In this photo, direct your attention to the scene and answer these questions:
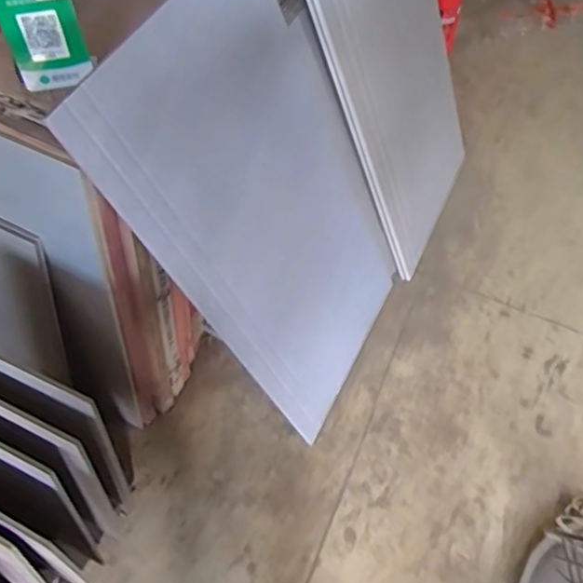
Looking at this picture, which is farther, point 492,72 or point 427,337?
point 492,72

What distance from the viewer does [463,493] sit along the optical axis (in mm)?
1440

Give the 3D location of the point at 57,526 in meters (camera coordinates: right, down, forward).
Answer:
(-0.477, 0.467, 1.293)

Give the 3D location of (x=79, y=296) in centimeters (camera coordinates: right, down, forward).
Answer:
(-44.4, 0.5, 125.5)

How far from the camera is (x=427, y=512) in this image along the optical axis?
1.42 meters

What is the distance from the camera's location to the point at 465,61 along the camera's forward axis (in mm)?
2057

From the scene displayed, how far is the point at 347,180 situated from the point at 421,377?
56.1 cm

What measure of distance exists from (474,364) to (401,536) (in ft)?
1.45

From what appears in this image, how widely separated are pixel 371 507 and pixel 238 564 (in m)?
0.32

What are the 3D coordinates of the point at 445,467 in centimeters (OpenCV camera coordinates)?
(35.7, 39.8, 145.7)

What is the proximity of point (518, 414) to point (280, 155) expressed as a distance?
0.91 meters

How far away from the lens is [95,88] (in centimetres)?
76.4

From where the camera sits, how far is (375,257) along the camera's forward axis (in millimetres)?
1517

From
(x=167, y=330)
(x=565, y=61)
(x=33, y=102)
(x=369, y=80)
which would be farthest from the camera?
(x=565, y=61)

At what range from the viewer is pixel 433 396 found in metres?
1.53

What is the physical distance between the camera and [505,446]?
4.908ft

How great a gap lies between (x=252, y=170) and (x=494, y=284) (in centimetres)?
89.6

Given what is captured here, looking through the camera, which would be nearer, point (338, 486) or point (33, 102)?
point (33, 102)

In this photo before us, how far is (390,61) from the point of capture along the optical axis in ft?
4.06

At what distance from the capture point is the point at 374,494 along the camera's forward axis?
1.45 m

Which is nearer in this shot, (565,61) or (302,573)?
(302,573)

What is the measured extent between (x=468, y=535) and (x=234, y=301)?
767 mm

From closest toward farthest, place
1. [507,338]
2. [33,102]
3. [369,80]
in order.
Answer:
1. [33,102]
2. [369,80]
3. [507,338]
